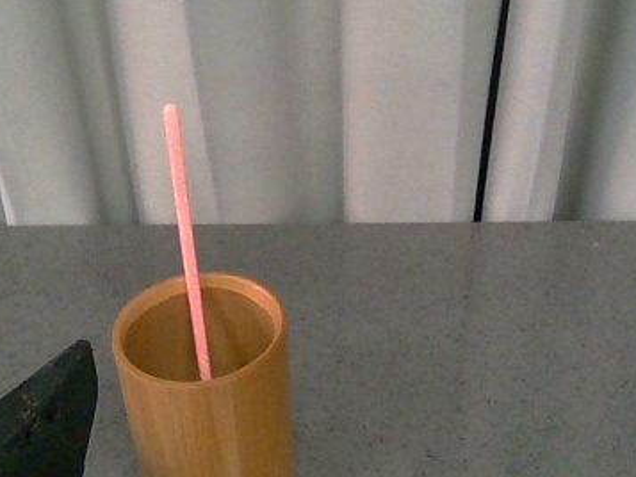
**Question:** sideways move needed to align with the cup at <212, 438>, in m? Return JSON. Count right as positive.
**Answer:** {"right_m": -0.054}

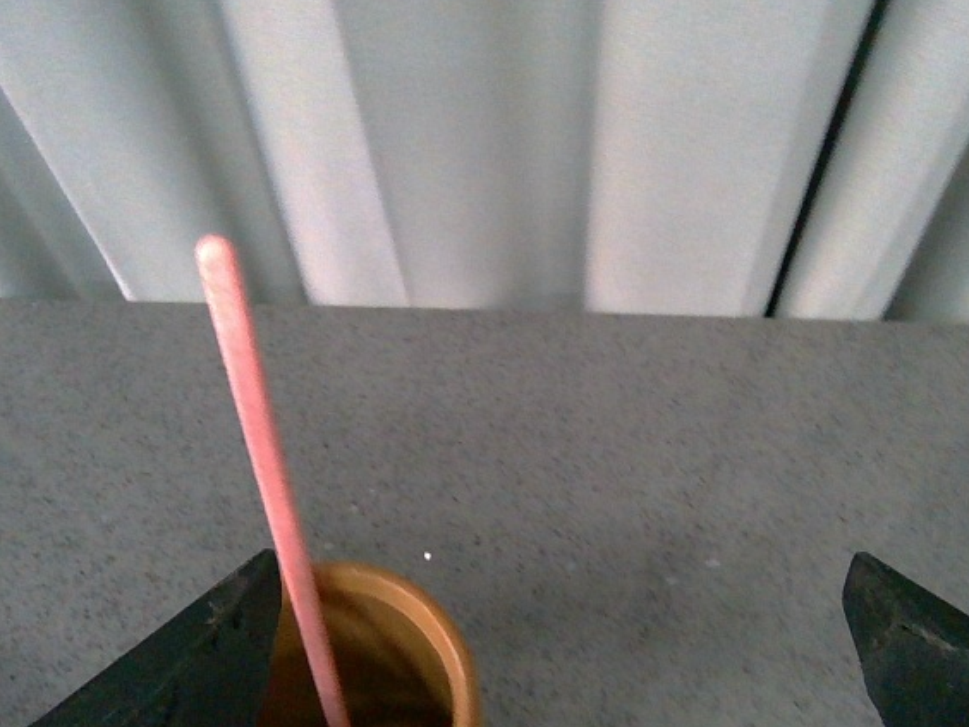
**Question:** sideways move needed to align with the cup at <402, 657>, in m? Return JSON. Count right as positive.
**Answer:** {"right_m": -0.036}

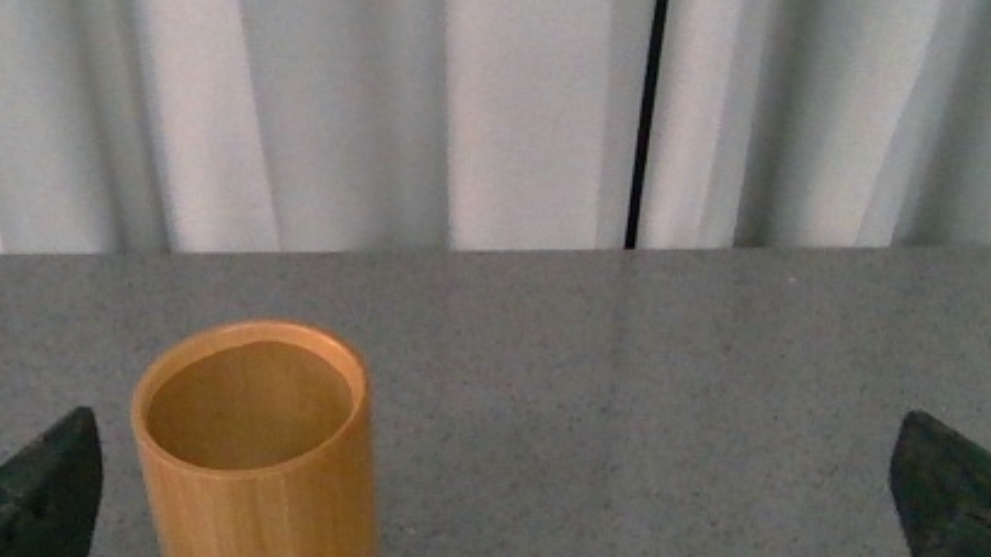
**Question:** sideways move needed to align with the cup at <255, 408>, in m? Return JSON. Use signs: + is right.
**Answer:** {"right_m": -0.064}

